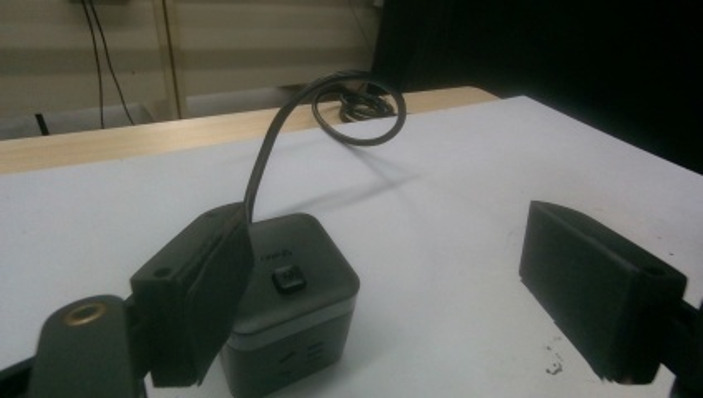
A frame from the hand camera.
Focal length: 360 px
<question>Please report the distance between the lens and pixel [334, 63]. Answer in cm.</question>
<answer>It's roughly 164.6cm from the lens.</answer>
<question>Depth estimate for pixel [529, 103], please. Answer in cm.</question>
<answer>Depth: 57.7cm.</answer>
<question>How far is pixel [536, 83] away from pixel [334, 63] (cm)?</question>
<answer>Around 97.1cm.</answer>
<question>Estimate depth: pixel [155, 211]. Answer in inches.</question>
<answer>About 10.1in.</answer>
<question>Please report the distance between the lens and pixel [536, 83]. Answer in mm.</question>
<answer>It's about 919mm away.</answer>
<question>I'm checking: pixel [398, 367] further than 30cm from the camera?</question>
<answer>no</answer>
